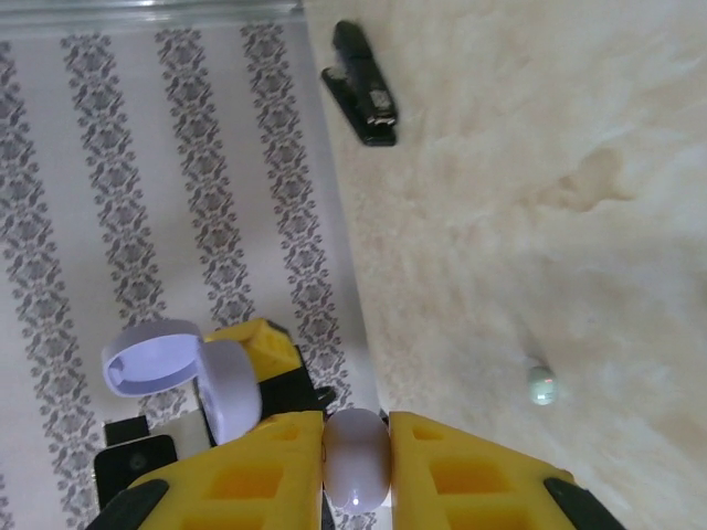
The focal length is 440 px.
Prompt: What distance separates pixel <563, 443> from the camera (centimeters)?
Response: 26

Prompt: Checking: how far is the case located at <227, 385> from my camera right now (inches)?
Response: 7

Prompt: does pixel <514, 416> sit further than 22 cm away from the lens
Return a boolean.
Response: True

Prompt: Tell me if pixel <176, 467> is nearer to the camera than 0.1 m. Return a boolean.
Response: True

